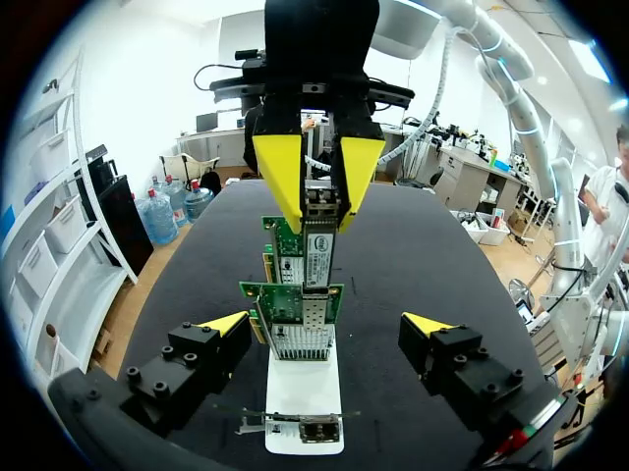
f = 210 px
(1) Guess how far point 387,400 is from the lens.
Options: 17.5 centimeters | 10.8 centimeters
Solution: 17.5 centimeters
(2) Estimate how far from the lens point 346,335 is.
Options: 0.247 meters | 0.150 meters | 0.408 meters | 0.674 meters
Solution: 0.247 meters
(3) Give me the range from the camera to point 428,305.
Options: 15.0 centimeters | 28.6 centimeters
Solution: 28.6 centimeters
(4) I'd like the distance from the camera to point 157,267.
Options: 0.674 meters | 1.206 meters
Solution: 1.206 meters
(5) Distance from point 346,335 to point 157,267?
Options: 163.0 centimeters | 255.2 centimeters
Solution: 163.0 centimeters
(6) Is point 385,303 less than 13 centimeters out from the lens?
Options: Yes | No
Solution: No
